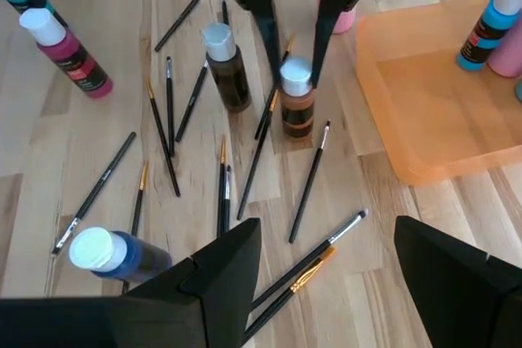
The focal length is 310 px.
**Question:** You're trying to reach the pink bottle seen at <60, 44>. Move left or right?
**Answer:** left

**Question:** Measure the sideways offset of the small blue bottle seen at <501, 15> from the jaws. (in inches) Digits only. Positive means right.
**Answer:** 7.5

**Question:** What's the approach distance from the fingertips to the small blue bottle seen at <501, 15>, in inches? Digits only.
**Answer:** 10.2

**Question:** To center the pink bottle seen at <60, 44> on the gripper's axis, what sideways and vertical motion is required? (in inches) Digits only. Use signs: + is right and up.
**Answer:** (-9.8, 2.7)

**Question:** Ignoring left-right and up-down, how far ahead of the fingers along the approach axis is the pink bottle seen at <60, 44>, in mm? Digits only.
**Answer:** 231

